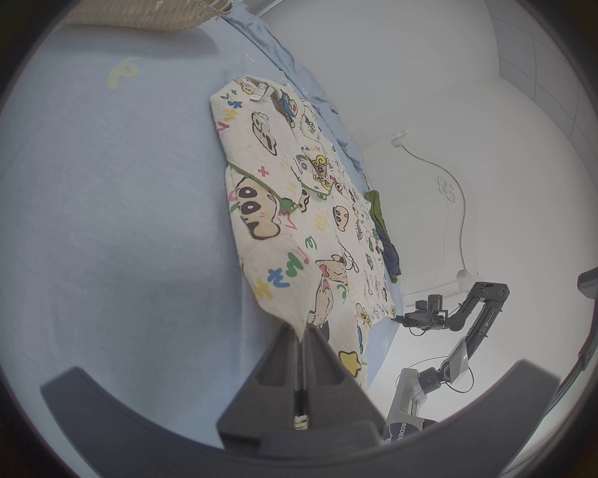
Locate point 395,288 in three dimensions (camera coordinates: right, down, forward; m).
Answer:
(0.496, 0.253, 0.734)

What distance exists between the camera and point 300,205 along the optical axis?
173mm

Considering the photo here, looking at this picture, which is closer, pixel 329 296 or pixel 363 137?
pixel 329 296

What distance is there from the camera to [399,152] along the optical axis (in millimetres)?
1150

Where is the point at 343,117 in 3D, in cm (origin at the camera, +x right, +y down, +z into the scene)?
(49.6, -135.3, 150.7)

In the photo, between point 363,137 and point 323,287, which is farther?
point 363,137

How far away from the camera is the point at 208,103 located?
0.328ft

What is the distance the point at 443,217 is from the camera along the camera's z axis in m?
0.84

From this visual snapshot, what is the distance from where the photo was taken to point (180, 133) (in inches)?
2.96

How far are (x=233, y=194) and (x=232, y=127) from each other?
0.05 metres

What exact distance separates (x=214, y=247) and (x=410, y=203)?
1.28 meters

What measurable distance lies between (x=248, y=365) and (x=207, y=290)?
1.74 inches

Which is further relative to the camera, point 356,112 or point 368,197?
point 356,112

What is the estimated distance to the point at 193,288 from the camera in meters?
0.06

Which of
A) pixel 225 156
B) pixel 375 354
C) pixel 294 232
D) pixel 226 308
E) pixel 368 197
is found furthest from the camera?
pixel 368 197

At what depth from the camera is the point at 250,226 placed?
86mm

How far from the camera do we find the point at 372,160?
4.259 feet

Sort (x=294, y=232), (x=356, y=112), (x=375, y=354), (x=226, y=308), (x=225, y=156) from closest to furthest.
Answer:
1. (x=226, y=308)
2. (x=225, y=156)
3. (x=294, y=232)
4. (x=375, y=354)
5. (x=356, y=112)

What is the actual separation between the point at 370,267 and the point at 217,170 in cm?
35.8

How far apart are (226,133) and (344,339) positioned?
186 millimetres

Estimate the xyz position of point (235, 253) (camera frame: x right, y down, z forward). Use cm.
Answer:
(-3.6, 0.8, 8.8)

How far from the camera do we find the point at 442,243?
0.81 m

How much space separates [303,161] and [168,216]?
0.20 m
